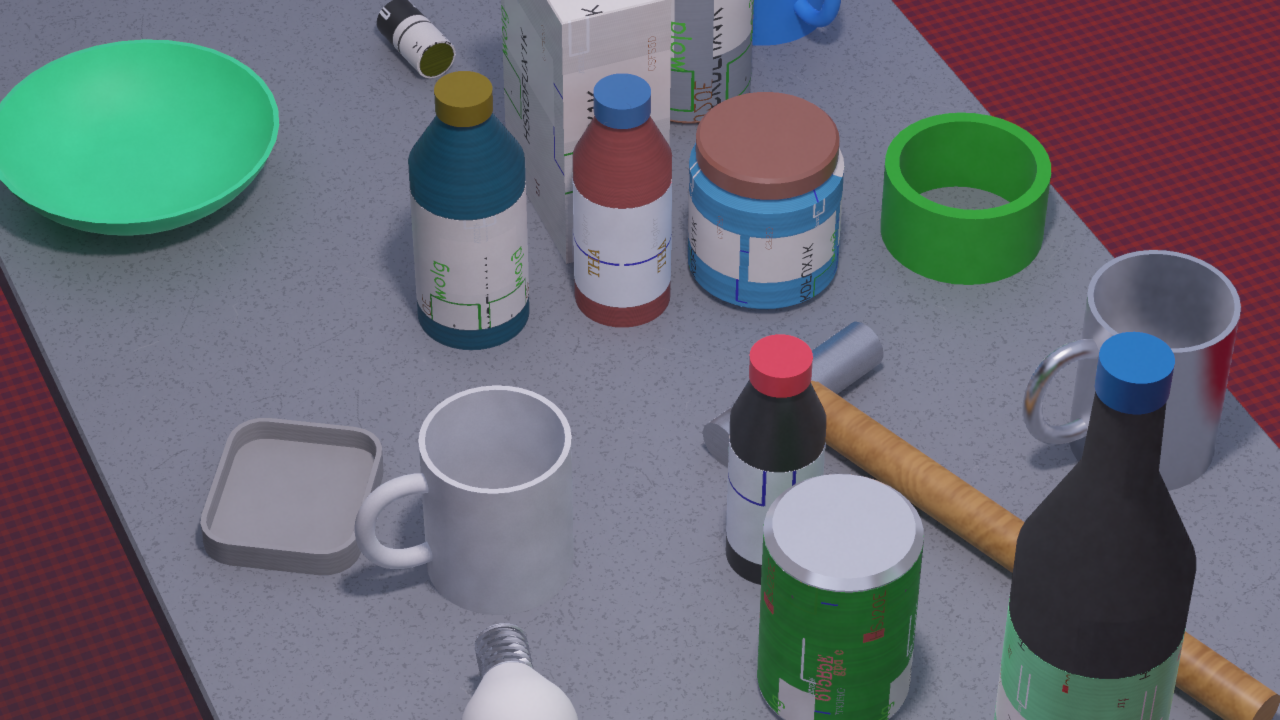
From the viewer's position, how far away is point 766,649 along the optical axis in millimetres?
1461

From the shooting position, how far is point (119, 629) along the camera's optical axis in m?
2.45

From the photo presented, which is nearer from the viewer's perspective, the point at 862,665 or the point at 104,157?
the point at 862,665

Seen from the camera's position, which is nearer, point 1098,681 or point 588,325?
point 1098,681

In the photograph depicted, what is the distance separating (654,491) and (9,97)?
1.509 ft

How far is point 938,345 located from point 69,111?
0.52 metres

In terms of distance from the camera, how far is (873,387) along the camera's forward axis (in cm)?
164.8

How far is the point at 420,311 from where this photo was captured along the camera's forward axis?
5.491 ft

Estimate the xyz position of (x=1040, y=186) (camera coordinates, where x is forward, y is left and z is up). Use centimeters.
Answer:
(169.4, -21.9, 9.5)

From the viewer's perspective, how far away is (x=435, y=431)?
1.52 metres

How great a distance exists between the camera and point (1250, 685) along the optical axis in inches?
57.68

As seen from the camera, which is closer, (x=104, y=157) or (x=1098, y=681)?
(x=1098, y=681)

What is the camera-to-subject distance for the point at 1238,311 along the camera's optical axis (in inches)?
60.86

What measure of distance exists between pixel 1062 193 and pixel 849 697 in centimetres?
145.3

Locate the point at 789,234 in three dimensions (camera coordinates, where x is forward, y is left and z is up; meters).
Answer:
(1.649, -0.080, 0.067)

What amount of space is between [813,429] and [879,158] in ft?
1.13

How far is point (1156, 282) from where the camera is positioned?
159.0 cm
